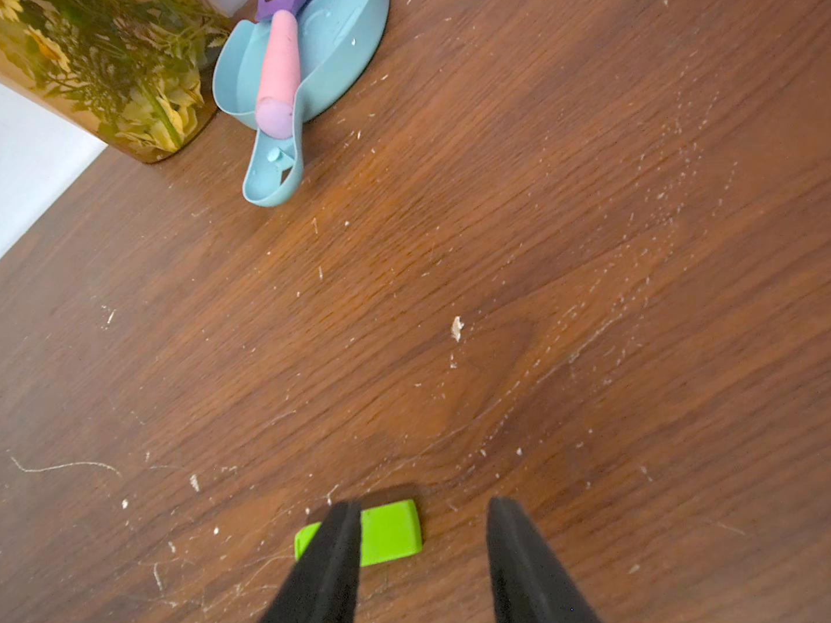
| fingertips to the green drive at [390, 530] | 2.9 in |
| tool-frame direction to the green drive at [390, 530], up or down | down |
